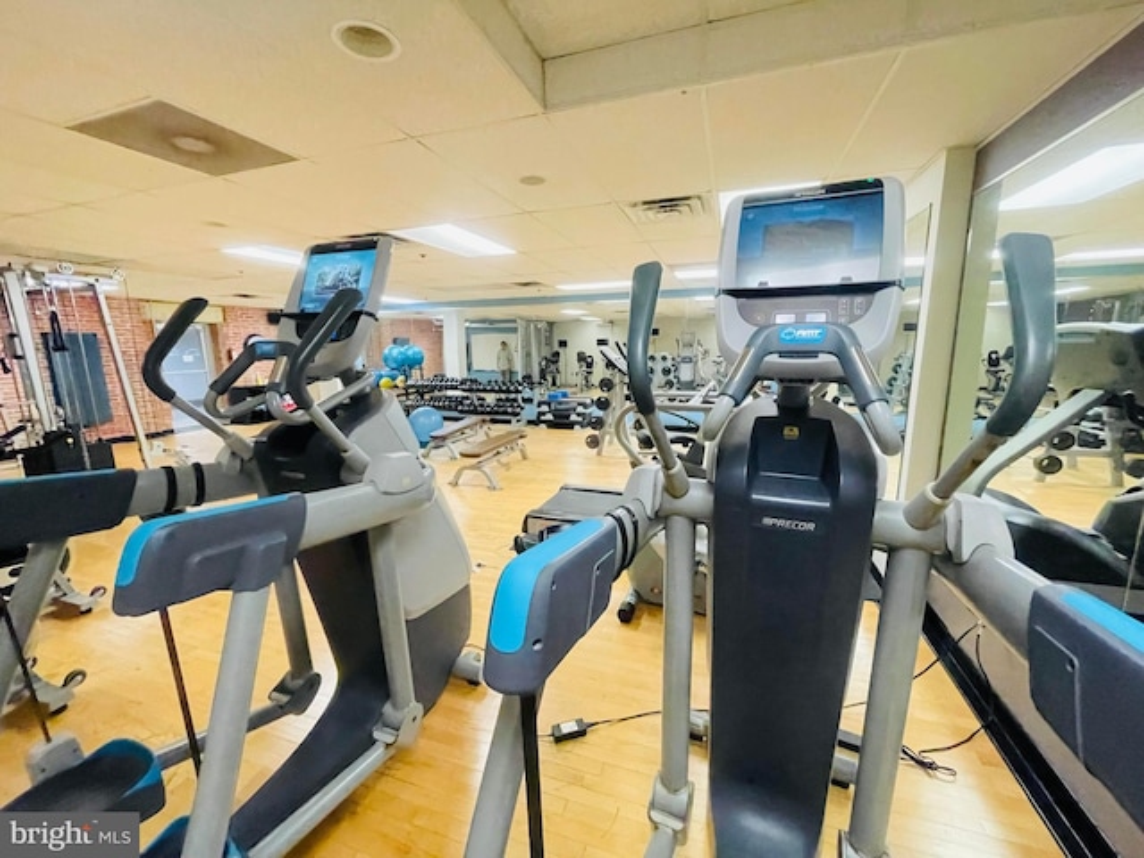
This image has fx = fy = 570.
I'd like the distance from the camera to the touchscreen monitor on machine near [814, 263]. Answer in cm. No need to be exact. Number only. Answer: 124
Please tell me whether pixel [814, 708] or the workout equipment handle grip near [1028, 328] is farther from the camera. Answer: pixel [814, 708]
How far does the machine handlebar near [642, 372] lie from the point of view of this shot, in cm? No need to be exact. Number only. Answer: 103
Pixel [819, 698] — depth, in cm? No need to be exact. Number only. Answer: 130
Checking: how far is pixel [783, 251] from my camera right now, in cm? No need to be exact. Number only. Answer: 126
